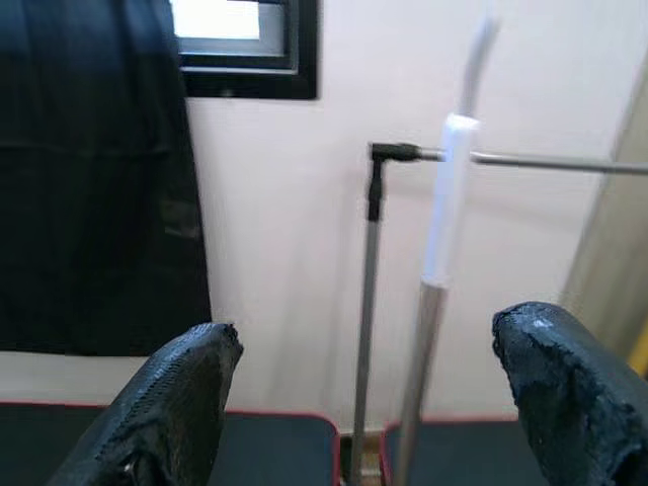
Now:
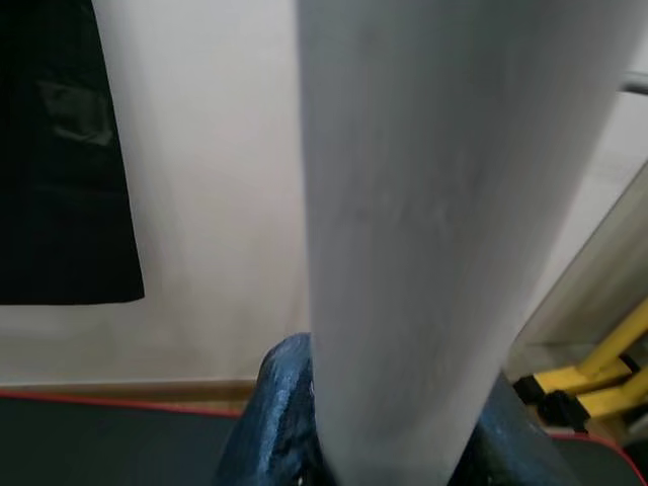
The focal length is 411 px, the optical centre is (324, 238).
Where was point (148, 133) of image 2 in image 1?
[222, 226]
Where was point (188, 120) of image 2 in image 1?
[248, 214]
